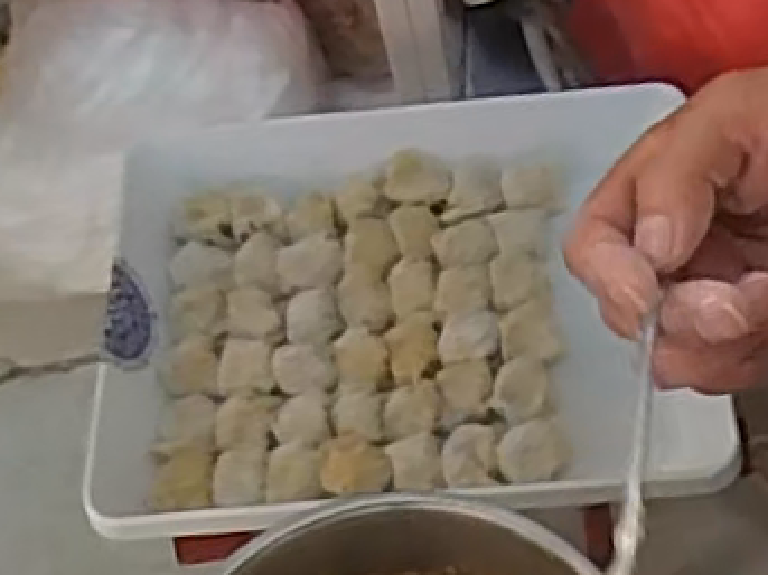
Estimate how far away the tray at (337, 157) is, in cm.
70.3
